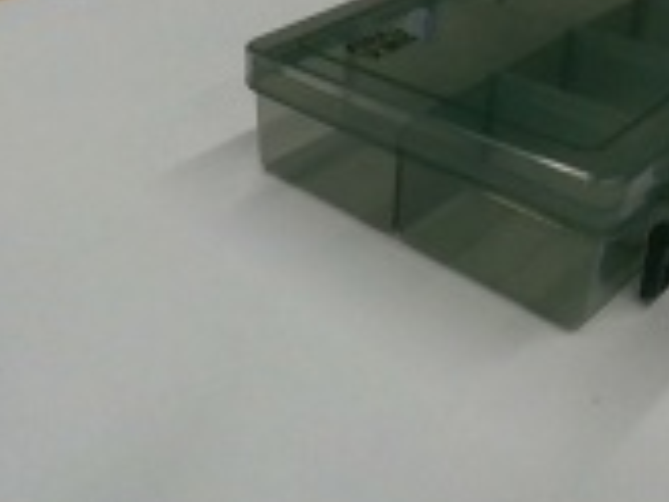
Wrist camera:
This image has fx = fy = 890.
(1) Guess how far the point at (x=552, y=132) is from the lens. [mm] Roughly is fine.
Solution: 274 mm
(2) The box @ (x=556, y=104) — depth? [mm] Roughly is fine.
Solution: 273 mm
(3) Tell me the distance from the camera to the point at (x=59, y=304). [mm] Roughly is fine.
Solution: 253 mm
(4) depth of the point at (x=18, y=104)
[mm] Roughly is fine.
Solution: 354 mm
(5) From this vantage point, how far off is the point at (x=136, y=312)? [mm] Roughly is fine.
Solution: 251 mm
